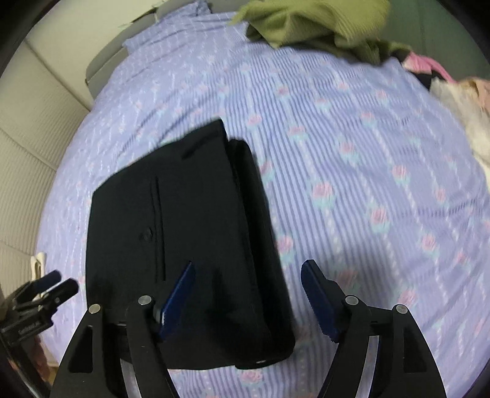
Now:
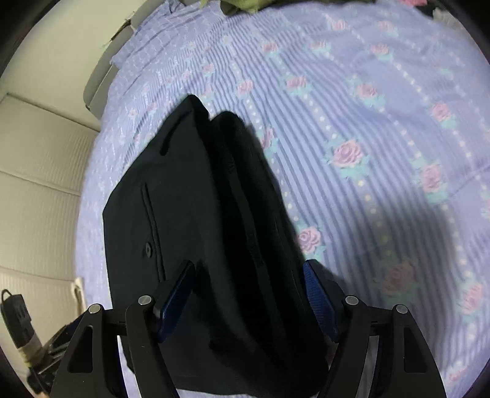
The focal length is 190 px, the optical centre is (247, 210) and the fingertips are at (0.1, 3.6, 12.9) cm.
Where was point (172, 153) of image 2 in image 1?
[197, 161]
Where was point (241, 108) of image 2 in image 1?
[248, 137]
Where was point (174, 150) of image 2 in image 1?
[199, 159]
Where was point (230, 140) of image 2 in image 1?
[239, 162]
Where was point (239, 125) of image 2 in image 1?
[247, 152]
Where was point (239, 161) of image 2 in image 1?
[243, 179]
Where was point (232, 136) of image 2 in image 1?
[241, 160]
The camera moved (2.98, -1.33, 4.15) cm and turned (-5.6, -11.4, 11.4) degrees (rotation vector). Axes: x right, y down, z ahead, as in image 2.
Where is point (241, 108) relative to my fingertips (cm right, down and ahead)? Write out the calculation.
Same point in image 1: (248, 137)
Lens distortion: large, but it mostly cancels out here
With the camera's turn undone = (248, 137) rotated by (5.6, 11.4, -11.4) degrees = (270, 111)
Parallax in x = 270 - 241 = 29 px
Pixels from centre = 270 - 247 = 23 px
Depth = (focal length × move right - pixels from centre × move ahead) / parallax = (190 × 2.98 - 23 × 4.15) / 29 = (566.2 - 95.45) / 29 = 470.75 / 29 = 16.2 cm
Right of the camera ≈ -0.6 cm
Down from the camera ≈ -9.7 cm
Offset = (right, down, depth) - fingertips = (-0.6, -9.7, 16.2) - (0.1, 3.6, 12.9) = (-0.7, -13.3, 3.3) cm
Between the fingers? no
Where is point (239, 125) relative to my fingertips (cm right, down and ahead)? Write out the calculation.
Same point in image 1: (247, 152)
Lens distortion: small
With the camera's turn undone = (247, 152) rotated by (5.6, 11.4, -11.4) degrees = (272, 127)
Parallax in x = 272 - 239 = 33 px
Pixels from centre = 272 - 247 = 25 px
Depth = (focal length × move right - pixels from centre × move ahead) / parallax = (190 × 2.98 - 25 × 4.15) / 33 = (566.2 - 103.75) / 33 = 462.45 / 33 = 14.0 cm
Right of the camera ≈ -0.6 cm
Down from the camera ≈ -6.7 cm
Offset = (right, down, depth) - fingertips = (-0.6, -6.7, 14.0) - (0.1, 3.6, 12.9) = (-0.7, -10.3, 1.1) cm
Between the fingers? no
